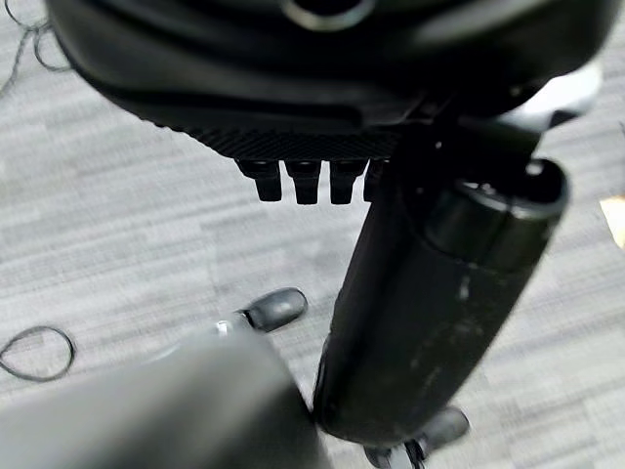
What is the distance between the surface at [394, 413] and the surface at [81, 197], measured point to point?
0.745 metres
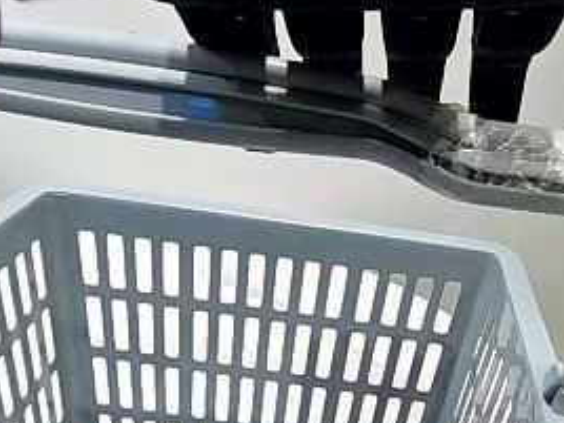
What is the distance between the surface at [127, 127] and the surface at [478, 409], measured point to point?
0.223 metres
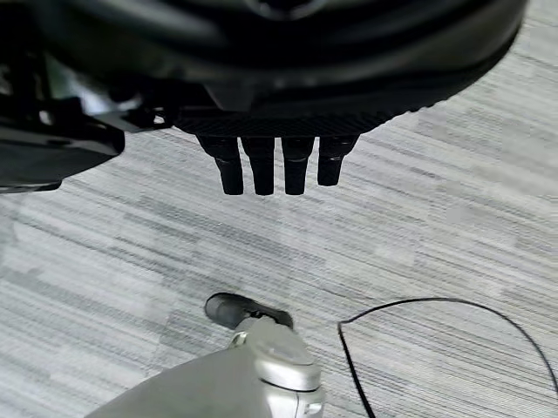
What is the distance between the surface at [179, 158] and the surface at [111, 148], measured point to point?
0.600 metres
